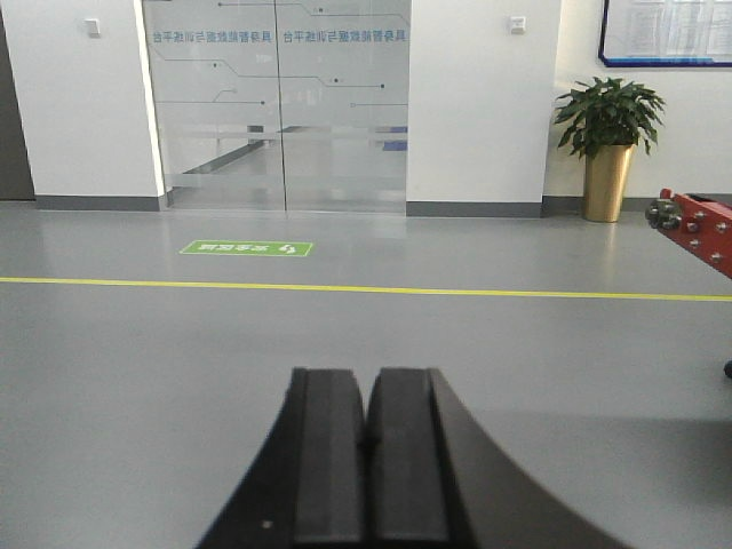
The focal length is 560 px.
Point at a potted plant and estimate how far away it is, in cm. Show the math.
Location: (611, 117)
Opposite edges: (591, 220), (614, 79)
Size in the image = sqrt((614 - 591)^2 + (220 - 79)^2) = 143 px
True size ≈ 88.8 cm
Depth = focal length * true size / size in the image = 560 * 88.8 / 143 = 347.7 cm
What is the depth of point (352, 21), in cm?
362.1
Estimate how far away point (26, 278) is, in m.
2.824
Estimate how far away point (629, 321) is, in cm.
228.1
